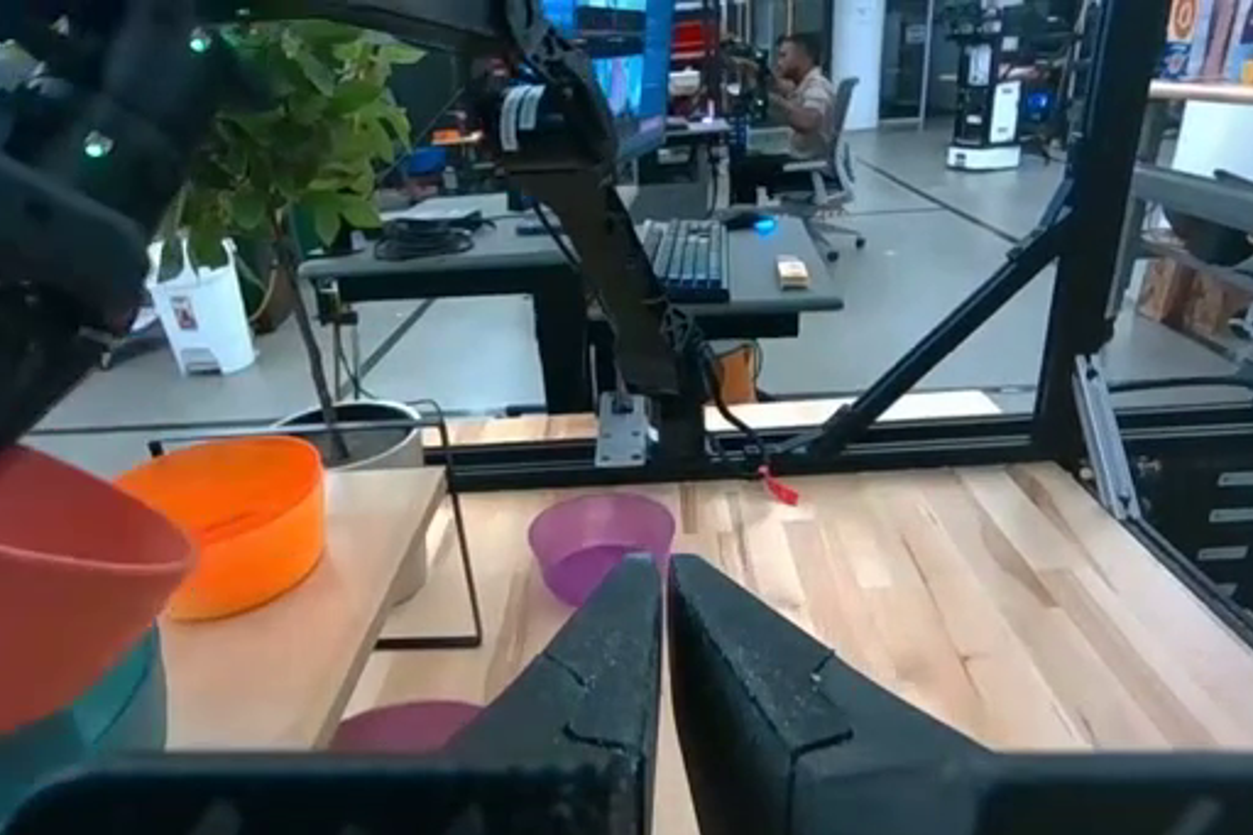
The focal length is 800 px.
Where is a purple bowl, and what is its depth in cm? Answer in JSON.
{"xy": [600, 527], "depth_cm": 69.3}
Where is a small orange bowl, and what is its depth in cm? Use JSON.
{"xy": [236, 488], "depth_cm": 46.3}
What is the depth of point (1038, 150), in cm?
554.6
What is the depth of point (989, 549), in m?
0.636
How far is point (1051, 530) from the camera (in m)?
0.653
